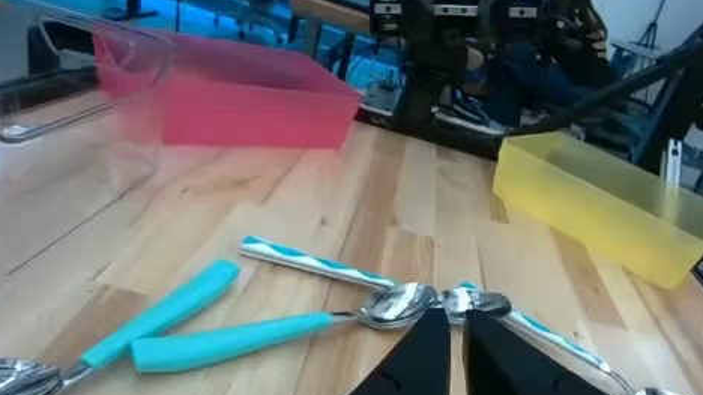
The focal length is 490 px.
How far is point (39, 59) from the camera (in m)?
0.561
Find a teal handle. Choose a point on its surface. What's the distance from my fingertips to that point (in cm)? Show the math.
Where the fingertips would meet: pixel (455, 331), depth ~ 11.0 cm
Teal handle: pixel (193, 296), depth ~ 28.2 cm
Forward = object depth - fingertip depth = 28.2 - 11.0 = 17.2 cm
Right of the fingertips ~ -13.7 cm
Down from the fingertips ~ 1.0 cm
Distance = sqrt(forward**2 + right**2 + down**2) = sqrt(17.2**2 + (-13.7)**2 + 1.0**2) = 22.0 cm
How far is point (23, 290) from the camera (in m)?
0.267
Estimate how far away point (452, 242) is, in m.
0.466
